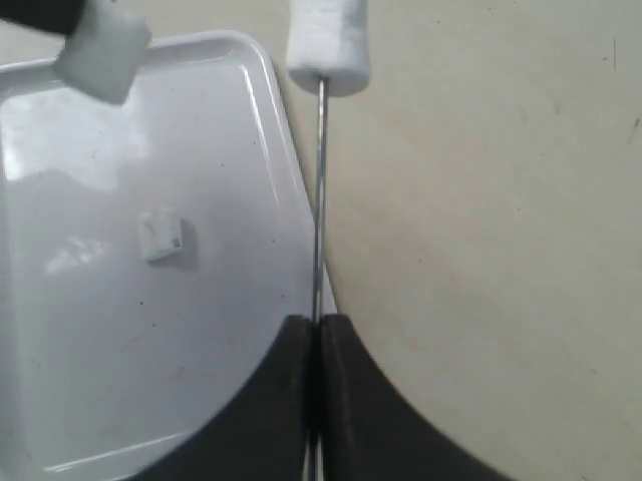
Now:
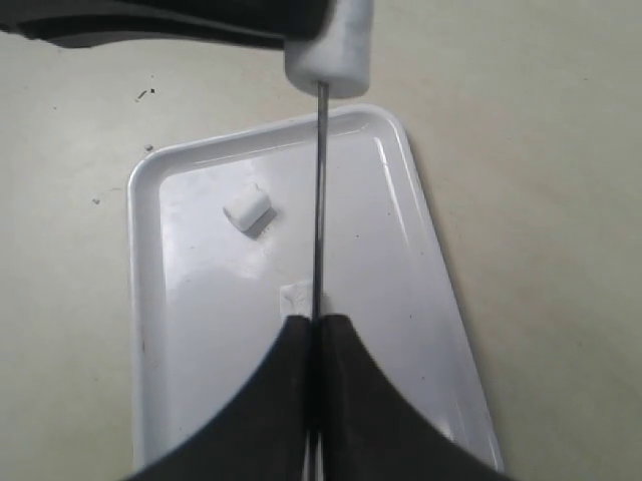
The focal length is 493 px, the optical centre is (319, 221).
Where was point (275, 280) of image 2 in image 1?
[135, 208]
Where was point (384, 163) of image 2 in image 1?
[250, 93]
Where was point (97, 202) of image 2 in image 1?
out of view
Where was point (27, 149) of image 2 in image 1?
out of view
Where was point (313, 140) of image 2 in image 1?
[178, 66]
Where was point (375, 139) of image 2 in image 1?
[241, 67]
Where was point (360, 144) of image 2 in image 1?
[226, 73]
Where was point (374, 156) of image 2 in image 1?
[240, 86]
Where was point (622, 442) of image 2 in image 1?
[452, 344]
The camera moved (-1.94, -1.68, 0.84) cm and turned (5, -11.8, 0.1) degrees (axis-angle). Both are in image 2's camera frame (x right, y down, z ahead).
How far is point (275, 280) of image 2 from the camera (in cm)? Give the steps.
Same point in image 1: (135, 208)
Lens distortion: small
Without the rotation = (135, 208) rotated by (-5, 11.8, -0.1) degrees = (244, 251)
Disparity in x = 244 − 275 = -31 px
Pixels from centre = 244 − 319 = -75 px
Depth = (focal length × move right − pixels from centre × move ahead) ÷ disparity = (493 × (-1.94) − (-75) × 0.84) ÷ (-31) = (-956.42 − (-63)) ÷ (-31) = -893.42 ÷ (-31) = 28.8 cm
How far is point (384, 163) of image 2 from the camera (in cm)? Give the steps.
Same point in image 1: (250, 93)
Lens distortion: small
Without the rotation = (250, 93) rotated by (-5, 11.8, -0.1) degrees = (352, 139)
Disparity in x = 352 − 384 = -32 px
Pixels from centre = 352 − 319 = 33 px
Depth = (focal length × move right − pixels from centre × move ahead) ÷ disparity = (493 × (-1.94) − 33 × 0.84) ÷ (-32) = (-956.42 − 27.72) ÷ (-32) = -984.14 ÷ (-32) = 30.8 cm
